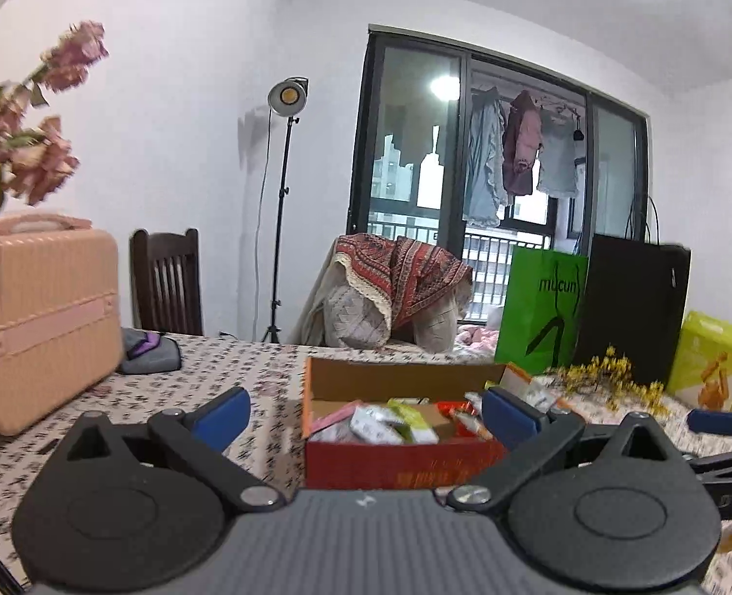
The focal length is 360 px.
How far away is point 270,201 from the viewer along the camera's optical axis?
1.80 m

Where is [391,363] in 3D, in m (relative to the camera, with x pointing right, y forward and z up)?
(0.039, 0.542, -0.099)

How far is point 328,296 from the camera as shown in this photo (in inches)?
51.81

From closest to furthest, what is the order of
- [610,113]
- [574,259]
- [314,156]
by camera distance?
[574,259] → [314,156] → [610,113]

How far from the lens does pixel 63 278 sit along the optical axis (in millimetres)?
350

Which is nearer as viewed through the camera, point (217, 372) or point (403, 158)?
point (217, 372)

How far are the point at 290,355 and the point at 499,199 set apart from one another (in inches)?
95.00

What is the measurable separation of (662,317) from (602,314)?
0.497 feet

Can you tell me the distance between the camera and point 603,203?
7.745 feet

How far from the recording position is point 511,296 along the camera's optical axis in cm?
73.9

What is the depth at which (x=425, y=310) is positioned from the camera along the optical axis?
4.535ft

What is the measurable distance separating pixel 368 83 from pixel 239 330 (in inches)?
65.11

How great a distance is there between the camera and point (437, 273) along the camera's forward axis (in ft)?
4.29

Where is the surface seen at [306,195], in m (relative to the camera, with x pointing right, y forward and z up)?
(-0.322, 1.895, 0.550)

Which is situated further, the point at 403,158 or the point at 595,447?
the point at 403,158

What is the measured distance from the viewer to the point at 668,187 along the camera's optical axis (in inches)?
84.58

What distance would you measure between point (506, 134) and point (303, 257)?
2.02 metres
